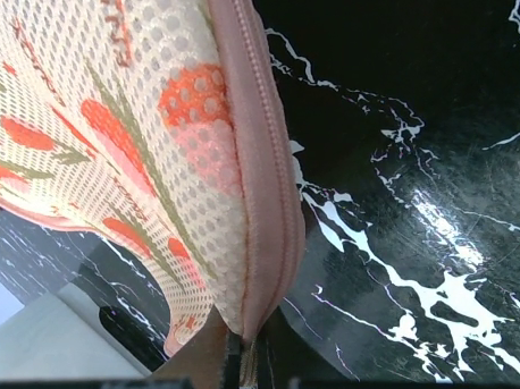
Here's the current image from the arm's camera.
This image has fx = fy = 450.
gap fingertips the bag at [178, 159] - 64 mm
